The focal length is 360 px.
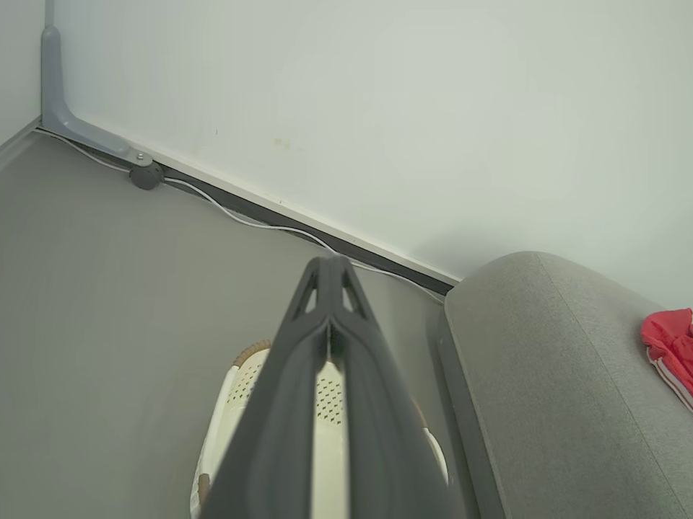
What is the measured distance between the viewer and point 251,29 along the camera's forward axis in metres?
0.499

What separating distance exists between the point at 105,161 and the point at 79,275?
259mm

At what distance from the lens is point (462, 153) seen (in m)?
0.665

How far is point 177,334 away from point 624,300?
722mm

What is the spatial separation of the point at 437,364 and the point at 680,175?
0.599 meters

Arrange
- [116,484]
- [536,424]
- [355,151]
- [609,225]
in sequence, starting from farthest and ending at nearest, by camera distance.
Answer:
[609,225], [355,151], [536,424], [116,484]

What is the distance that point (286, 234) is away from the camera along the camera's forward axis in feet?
2.502

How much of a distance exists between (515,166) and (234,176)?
53.9 cm

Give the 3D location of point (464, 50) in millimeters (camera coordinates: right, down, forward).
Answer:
(180, -319, 537)

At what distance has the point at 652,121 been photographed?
2.040 feet

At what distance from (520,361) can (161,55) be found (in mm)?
732

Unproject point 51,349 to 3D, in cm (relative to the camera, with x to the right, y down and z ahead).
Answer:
(-37.0, 11.4, 40.6)

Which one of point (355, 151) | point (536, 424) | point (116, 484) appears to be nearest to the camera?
point (116, 484)

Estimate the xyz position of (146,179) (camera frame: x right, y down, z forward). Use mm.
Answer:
(-373, -150, 620)

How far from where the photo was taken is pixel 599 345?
0.511 m

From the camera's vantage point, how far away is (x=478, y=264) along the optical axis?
2.892 feet

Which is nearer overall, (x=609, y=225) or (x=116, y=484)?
(x=116, y=484)

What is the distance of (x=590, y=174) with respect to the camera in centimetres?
70.1

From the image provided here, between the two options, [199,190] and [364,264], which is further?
[364,264]

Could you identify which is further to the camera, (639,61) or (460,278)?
(460,278)

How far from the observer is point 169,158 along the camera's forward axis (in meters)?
0.633

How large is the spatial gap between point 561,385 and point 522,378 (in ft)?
0.178

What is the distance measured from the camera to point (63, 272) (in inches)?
18.33
